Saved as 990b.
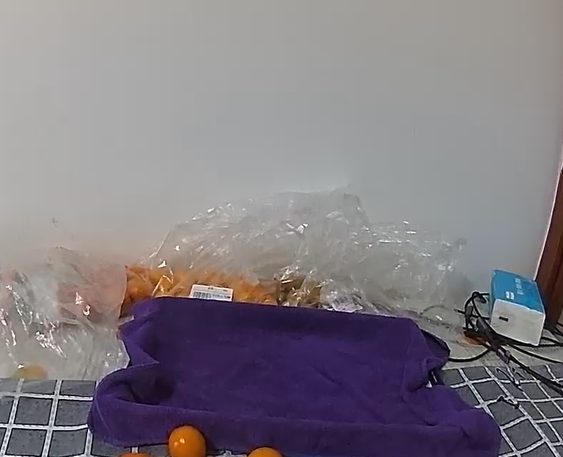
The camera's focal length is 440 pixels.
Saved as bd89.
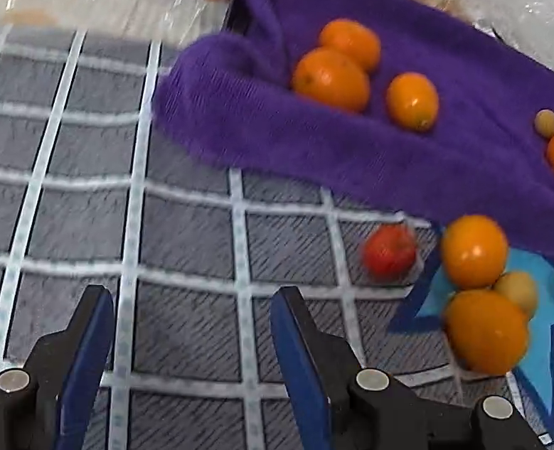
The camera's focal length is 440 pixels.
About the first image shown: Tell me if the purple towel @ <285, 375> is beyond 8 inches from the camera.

yes

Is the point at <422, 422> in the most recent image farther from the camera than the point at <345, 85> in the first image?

no

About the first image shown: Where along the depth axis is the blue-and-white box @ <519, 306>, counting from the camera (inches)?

23.0

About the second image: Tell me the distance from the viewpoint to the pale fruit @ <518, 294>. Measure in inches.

6.9

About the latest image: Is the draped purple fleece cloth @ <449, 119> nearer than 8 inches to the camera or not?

no

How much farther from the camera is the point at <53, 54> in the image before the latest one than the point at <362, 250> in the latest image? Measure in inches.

13.6

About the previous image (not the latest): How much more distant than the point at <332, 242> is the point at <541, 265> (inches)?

4.8

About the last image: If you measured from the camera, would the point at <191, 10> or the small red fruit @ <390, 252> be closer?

small red fruit @ <390, 252>

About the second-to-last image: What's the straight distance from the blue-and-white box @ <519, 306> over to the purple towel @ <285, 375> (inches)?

15.0

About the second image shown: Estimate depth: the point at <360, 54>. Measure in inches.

9.7

